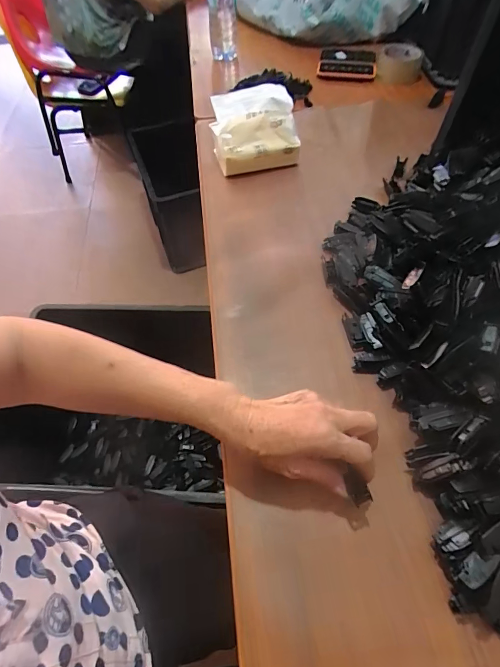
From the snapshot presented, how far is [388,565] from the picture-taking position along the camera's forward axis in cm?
32.9

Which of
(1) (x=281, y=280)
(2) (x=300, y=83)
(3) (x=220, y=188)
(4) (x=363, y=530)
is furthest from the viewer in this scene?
(2) (x=300, y=83)

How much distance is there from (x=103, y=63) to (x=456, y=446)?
59.46 inches

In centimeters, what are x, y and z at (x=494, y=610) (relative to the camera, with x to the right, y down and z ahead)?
(18.7, 21.3, 28.5)

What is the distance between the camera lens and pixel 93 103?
1.367 m

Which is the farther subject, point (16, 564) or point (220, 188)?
point (220, 188)

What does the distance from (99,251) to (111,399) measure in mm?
1351

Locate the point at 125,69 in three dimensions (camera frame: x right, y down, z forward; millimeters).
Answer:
(-432, -919, 1295)

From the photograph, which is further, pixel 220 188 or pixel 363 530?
pixel 220 188

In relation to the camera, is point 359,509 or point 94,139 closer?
point 359,509

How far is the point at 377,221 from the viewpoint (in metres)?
0.541

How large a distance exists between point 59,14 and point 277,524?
147.3 centimetres

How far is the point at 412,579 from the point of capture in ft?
1.061

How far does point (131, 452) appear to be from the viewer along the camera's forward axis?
94.7 centimetres

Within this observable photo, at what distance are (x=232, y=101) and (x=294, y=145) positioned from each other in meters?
0.130

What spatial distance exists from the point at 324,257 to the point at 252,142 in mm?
260

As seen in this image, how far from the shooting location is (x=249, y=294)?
0.497 meters

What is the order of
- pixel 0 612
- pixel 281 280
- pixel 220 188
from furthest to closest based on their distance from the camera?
pixel 220 188 → pixel 281 280 → pixel 0 612

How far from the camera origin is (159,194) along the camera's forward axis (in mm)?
1110

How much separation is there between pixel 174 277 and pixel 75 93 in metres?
0.864

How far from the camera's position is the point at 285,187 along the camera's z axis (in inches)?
25.85

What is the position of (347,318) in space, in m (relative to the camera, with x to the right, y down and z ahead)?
(0.122, -0.019, 0.464)

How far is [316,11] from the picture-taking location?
0.964 metres
